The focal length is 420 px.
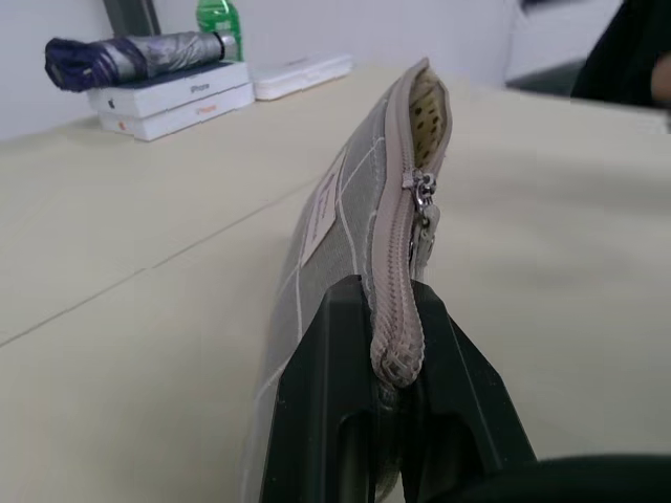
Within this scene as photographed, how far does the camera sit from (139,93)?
1.414ft

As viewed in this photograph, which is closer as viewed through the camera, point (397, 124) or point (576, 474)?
point (576, 474)

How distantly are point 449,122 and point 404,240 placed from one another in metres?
0.064

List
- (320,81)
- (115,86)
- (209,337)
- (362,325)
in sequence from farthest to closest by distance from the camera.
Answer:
1. (320,81)
2. (115,86)
3. (209,337)
4. (362,325)

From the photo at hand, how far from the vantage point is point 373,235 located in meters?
0.083

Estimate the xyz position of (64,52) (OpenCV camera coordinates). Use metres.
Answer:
(-0.266, -0.199, 0.405)

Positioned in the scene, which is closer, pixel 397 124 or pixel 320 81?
pixel 397 124

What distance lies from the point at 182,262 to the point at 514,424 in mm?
244

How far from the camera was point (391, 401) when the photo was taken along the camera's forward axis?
2.44 inches

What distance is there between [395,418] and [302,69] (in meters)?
0.604

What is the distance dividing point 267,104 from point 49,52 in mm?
241

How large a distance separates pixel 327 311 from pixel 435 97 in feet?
0.290

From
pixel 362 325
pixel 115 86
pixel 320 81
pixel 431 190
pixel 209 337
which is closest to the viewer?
pixel 362 325

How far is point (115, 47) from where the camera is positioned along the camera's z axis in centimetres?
43.8

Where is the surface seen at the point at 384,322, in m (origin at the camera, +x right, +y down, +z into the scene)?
(0.008, 0.011, 0.066)

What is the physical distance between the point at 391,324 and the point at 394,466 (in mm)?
22

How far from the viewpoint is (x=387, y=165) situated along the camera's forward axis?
0.100m

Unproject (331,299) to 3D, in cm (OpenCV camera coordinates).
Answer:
(0.0, 0.8, 7.6)

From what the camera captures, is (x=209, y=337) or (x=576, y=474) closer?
(x=576, y=474)

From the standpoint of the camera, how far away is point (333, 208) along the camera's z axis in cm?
13.1

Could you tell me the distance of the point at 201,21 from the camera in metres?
0.554

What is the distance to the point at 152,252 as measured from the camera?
0.914 feet

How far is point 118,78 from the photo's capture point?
442 mm
